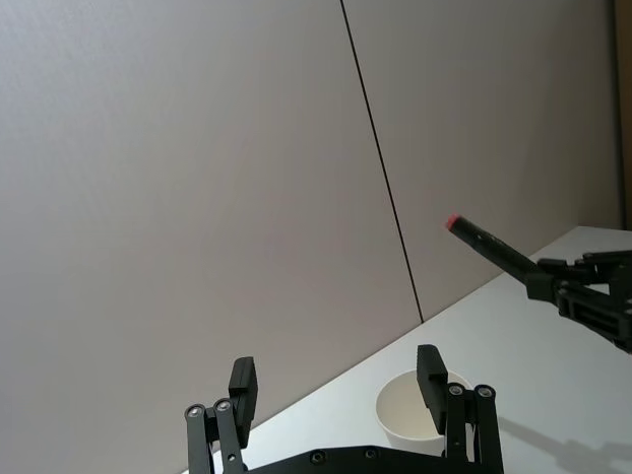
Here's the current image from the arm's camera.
1. The spot at pixel [187, 27] or the spot at pixel [381, 300]: which one is nearer the camera?
The spot at pixel [187, 27].
2. Please tell me the depth of the spot at pixel [35, 89] as seen from the camera.
About 0.377 m.
3. how far away is the spot at pixel [91, 279] from the camera in this shot
About 0.415 m.
4. Q: distance between the spot at pixel [242, 165] and the spot at pixel [208, 382]?
About 0.263 m.
